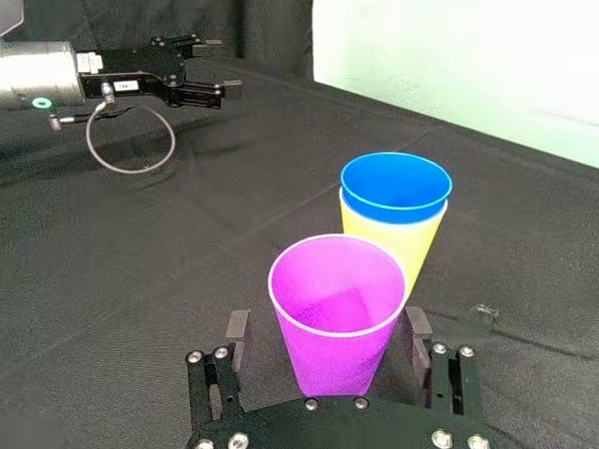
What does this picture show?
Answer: A gripper's fingers are on either side of a bright purple-pink cup, with a blue cup nested in a yellow one just behind it and another robot gripper at the upper left.
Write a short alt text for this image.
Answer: Robot grippers and colourful plastic-looking cups on dark cloth.
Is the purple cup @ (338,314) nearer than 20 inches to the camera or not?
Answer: yes
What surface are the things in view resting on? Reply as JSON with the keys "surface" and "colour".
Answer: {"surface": "cloth", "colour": "black or dark grey"}
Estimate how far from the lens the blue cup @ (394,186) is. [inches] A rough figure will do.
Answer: 10 inches
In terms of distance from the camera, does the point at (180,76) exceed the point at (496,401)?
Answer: yes
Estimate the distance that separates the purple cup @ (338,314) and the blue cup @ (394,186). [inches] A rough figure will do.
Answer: 4 inches
